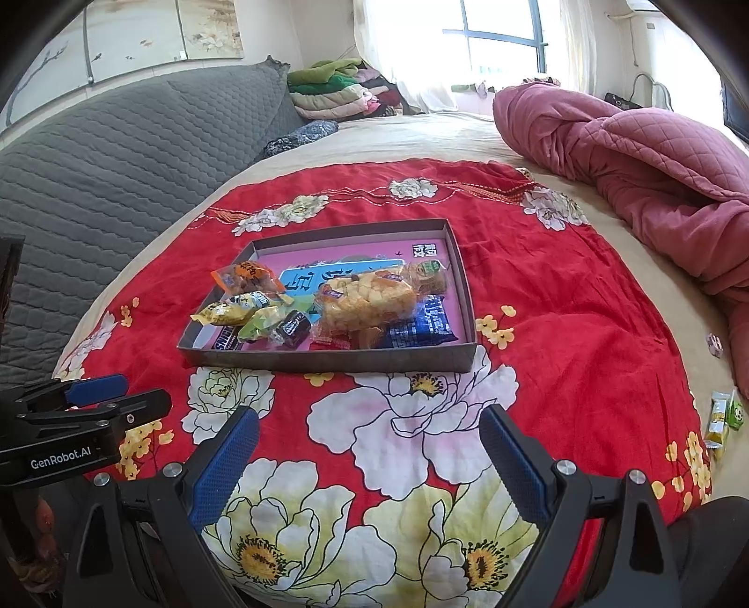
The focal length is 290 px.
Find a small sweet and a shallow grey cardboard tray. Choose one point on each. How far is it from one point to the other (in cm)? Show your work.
Small sweet: pixel (430, 328), depth ≈ 23.3 cm
Shallow grey cardboard tray: pixel (445, 358), depth ≈ 22.2 cm
Gap in the image plane ≈ 2.6 cm
Depth gap = 23.3 - 22.2 = 1.1 cm
Distance = √(gap in the image plane² + depth gap²) = √(2.6² + 1.1²) = 2.8 cm
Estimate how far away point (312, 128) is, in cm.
116.7
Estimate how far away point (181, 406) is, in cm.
24.0
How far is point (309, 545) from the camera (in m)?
0.144
